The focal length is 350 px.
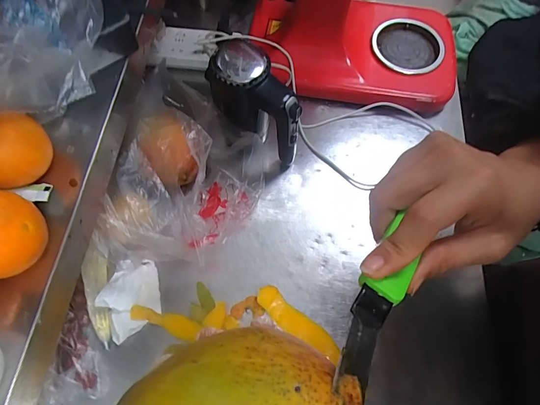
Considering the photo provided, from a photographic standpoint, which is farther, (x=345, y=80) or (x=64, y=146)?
(x=345, y=80)

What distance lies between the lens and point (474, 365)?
1.457ft

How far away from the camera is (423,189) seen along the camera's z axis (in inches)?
9.05

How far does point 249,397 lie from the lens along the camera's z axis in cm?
15.2

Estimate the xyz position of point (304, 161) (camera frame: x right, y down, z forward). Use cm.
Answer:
(5.7, -6.8, 58.2)

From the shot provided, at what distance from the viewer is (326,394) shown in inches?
6.32

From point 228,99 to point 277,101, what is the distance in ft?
0.227

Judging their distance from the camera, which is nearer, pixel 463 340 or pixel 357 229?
pixel 463 340

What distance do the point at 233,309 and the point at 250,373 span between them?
0.342 m

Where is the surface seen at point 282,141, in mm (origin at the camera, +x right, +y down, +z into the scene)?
(18, -93, 528)

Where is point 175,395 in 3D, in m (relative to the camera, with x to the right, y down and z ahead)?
(-0.044, 0.089, 0.159)

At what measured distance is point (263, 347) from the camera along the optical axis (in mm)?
174

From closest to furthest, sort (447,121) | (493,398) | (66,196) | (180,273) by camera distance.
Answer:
1. (66,196)
2. (493,398)
3. (180,273)
4. (447,121)

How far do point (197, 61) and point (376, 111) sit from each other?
335 mm

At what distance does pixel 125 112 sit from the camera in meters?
0.416

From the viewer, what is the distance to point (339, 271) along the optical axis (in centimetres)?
51.9

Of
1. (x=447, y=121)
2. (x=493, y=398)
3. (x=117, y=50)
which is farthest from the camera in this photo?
(x=447, y=121)

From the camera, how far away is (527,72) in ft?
2.621

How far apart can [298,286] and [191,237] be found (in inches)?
7.19

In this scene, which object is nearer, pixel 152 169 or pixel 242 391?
pixel 242 391

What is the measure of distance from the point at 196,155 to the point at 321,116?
0.287 m

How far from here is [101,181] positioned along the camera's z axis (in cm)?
36.1

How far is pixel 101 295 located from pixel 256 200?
0.811 ft
